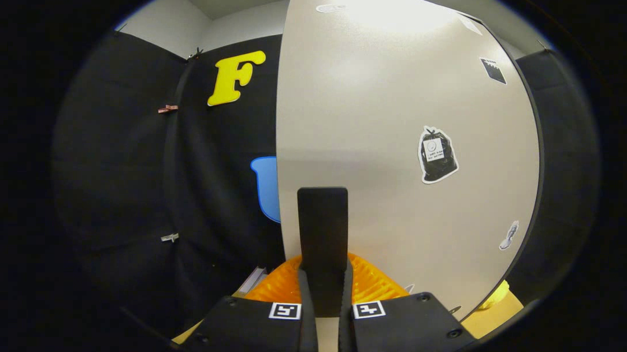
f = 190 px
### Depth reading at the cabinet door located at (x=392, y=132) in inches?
5.2 in

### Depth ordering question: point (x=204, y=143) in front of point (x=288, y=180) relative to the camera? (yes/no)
No

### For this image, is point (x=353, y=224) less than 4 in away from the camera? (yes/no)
No

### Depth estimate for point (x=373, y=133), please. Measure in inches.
5.2 in

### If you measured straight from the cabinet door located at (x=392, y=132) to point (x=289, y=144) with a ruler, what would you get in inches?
3.1 in

